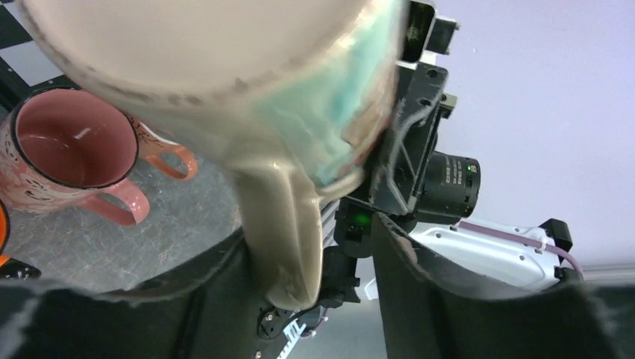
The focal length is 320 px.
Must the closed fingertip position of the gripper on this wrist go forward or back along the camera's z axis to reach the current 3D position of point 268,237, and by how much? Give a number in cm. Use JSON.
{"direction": "back", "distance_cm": 4.4}

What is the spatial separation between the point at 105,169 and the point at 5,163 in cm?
6.8

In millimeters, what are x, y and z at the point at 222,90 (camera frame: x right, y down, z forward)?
(-19, -17, 62)

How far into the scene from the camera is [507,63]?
0.572 meters

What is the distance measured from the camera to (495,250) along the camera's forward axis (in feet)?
1.122

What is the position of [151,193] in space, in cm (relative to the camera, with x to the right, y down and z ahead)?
(-21.9, 1.6, 41.4)

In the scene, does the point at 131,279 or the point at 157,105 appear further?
the point at 131,279

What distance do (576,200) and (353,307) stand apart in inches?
19.72

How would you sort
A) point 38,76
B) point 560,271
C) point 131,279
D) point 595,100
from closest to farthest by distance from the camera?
1. point 38,76
2. point 560,271
3. point 131,279
4. point 595,100

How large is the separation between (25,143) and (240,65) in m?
0.363

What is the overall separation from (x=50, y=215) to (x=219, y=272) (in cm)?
34.3

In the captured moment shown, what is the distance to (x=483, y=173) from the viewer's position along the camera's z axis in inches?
25.91

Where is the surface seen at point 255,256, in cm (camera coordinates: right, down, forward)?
(-2.4, 2.7, 11.5)

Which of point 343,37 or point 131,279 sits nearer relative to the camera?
point 343,37

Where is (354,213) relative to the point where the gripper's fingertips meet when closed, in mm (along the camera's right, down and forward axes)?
(34, 14, 173)

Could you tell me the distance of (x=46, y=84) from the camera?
0.315 metres

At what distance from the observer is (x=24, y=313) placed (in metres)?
0.035

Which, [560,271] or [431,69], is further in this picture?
[560,271]

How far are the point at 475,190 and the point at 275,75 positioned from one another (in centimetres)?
25.5

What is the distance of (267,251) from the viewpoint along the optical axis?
11.0 centimetres

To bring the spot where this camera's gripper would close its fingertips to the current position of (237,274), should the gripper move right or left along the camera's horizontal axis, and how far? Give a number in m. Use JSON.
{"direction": "left", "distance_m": 0.025}

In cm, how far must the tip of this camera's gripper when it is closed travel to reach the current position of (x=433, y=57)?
17.6

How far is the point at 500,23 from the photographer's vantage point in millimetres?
552

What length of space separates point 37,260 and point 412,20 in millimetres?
398

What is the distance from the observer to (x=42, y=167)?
31.1 cm

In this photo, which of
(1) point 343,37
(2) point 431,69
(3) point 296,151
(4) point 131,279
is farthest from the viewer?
(4) point 131,279

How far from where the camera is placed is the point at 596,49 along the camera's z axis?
0.533 meters
